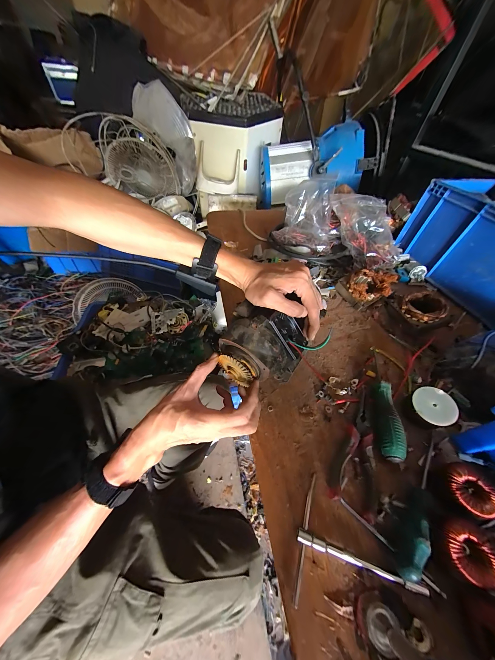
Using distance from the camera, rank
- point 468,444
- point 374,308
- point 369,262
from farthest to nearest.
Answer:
point 369,262, point 374,308, point 468,444

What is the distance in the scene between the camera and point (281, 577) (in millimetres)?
217

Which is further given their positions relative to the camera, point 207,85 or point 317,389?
point 207,85

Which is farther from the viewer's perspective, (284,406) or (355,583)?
(284,406)

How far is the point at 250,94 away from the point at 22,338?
1861 mm

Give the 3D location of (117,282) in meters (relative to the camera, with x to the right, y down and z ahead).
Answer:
(-0.711, -0.258, 1.158)

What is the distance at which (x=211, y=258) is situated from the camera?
296 millimetres

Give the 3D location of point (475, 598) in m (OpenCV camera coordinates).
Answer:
(0.207, 0.244, 0.193)

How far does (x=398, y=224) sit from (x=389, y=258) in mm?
156

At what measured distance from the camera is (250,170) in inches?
44.63

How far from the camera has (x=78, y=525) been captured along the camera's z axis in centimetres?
22.9

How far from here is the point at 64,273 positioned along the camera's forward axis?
1.48 metres

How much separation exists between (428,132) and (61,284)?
2106 millimetres

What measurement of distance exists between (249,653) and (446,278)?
1149 mm

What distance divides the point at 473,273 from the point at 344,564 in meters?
0.61

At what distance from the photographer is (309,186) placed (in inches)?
24.47

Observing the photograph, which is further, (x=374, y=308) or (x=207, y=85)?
(x=207, y=85)

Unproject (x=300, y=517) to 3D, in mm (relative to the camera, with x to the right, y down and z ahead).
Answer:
(61, 213, 240)

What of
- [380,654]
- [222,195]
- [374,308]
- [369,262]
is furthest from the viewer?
[222,195]

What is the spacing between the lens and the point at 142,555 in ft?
1.06

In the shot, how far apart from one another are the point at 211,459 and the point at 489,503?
0.84 metres

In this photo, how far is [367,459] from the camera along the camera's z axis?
273mm

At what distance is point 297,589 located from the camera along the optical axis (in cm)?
20.5
